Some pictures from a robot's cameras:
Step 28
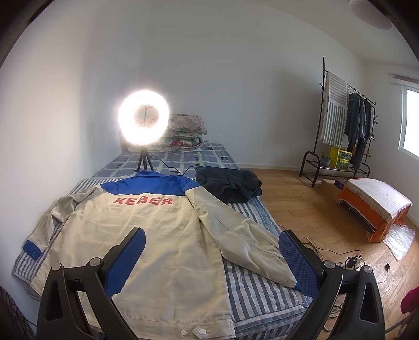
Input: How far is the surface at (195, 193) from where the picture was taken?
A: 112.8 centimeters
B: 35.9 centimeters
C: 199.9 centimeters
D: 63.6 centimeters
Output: D
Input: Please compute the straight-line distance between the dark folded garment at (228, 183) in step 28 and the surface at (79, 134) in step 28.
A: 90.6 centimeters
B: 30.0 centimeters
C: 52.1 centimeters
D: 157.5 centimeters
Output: A
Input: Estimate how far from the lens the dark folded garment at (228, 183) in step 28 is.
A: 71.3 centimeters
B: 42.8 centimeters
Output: A
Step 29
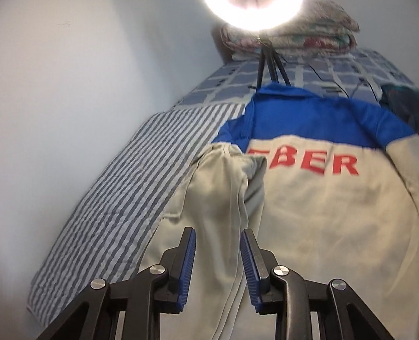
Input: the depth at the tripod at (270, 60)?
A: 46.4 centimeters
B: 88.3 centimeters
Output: A
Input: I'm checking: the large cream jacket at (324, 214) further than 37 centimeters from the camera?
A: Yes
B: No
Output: B
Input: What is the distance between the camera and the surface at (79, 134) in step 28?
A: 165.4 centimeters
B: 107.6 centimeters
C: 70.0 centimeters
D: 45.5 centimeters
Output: C
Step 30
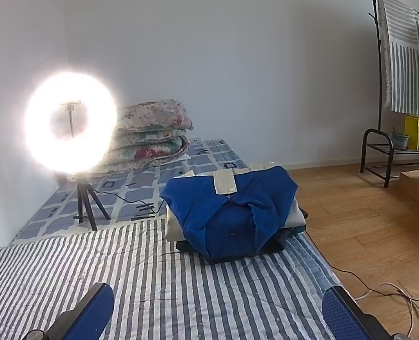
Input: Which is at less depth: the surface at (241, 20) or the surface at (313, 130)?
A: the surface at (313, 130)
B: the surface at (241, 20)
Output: B
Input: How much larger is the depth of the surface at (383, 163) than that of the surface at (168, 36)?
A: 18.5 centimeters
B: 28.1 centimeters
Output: B
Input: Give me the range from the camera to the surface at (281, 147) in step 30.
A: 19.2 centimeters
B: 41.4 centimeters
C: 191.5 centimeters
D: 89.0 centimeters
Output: C
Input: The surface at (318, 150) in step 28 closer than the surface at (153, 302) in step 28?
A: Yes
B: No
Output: B
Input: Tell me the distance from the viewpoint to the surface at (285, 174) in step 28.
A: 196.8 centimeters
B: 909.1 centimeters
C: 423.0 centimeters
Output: A
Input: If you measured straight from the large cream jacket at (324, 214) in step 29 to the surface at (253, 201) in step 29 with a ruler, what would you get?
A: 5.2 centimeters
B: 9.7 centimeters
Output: B
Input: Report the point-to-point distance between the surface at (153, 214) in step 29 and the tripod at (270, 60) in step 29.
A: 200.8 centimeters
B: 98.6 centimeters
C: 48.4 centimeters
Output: C
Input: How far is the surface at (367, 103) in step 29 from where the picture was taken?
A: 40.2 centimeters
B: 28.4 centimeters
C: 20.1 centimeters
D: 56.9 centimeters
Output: B
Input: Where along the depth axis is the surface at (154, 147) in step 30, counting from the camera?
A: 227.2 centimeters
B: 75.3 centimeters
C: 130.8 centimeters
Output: C
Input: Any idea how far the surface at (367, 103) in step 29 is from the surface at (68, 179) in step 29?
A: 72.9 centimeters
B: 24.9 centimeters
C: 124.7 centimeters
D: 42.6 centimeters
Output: A
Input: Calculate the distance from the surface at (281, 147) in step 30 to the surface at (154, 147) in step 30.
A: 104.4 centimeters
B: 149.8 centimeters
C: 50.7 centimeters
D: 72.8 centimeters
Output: A
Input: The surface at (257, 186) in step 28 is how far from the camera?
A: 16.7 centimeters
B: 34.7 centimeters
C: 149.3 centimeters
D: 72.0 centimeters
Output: D
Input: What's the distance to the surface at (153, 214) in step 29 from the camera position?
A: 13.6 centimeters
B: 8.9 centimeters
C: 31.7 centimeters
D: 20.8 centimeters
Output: C
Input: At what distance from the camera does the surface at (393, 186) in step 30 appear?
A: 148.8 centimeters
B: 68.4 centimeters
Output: A
